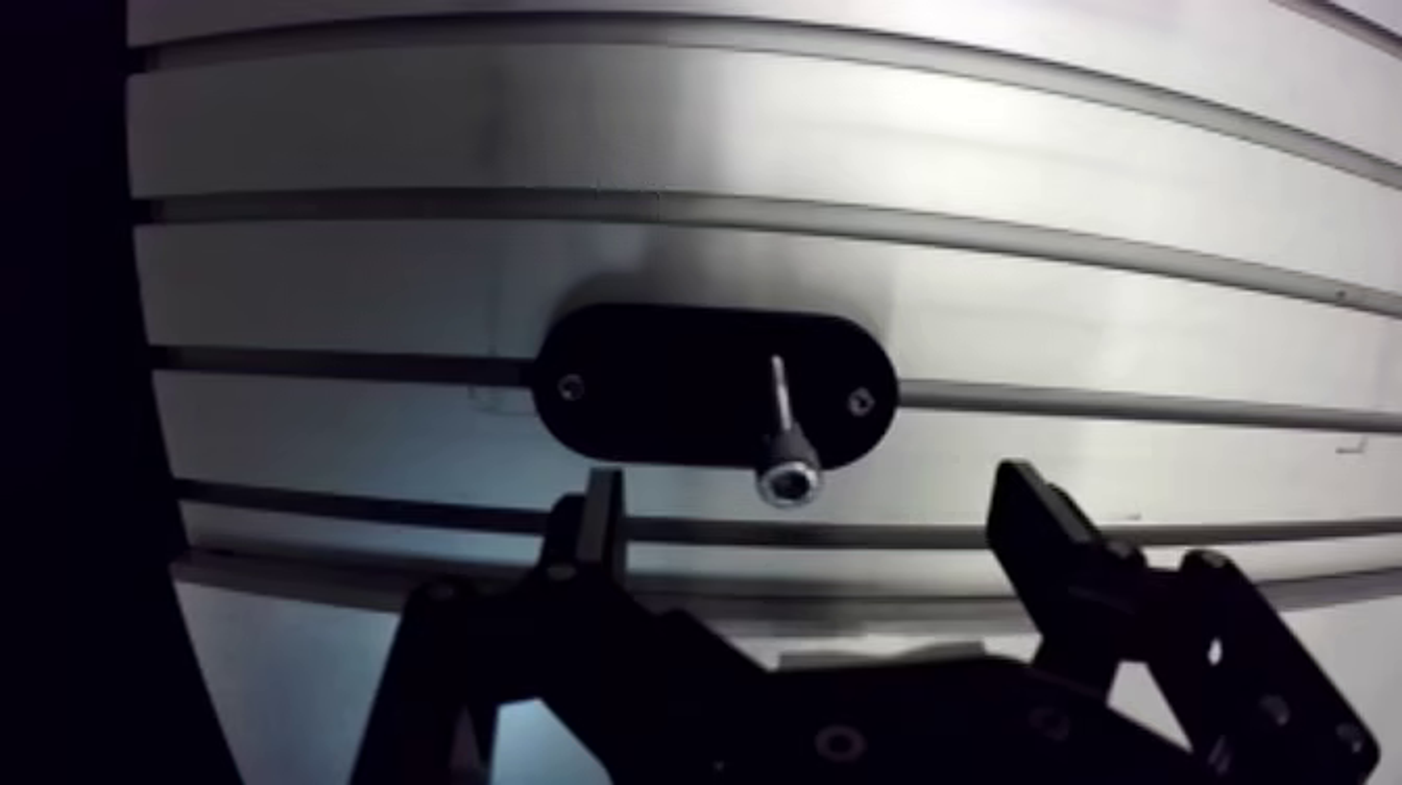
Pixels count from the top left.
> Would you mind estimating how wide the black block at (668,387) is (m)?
0.045 meters
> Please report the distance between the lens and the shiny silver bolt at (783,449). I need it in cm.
18.8 centimeters
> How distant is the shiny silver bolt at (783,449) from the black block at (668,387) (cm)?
4.5 centimeters
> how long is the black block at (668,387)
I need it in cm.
10.6 centimeters
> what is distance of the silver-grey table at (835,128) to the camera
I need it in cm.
20.7 centimeters
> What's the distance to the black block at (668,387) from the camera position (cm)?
21.9 centimeters
